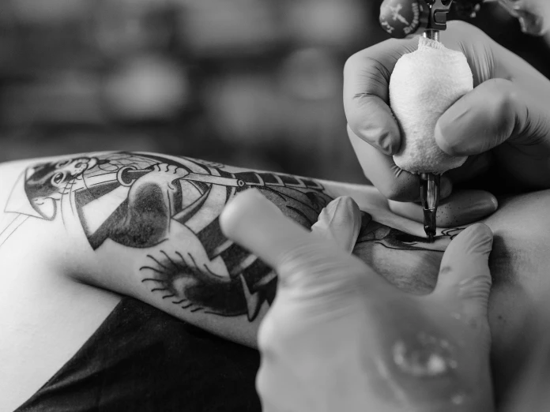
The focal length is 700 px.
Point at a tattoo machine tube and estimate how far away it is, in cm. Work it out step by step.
Position in the image: (423, 113)
Opposite edges: (429, 241), (431, 31)
Span in the image = √((431 − 429)² + (241 − 31)²) = 210 px
Physical span ≈ 11.0 cm
Distance = focal length × physical span ÷ span in the image = 700 × 11.0 ÷ 210 = 36.7 cm
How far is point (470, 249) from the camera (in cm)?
37.4
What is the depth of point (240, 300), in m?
0.388
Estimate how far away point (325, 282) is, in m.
0.322
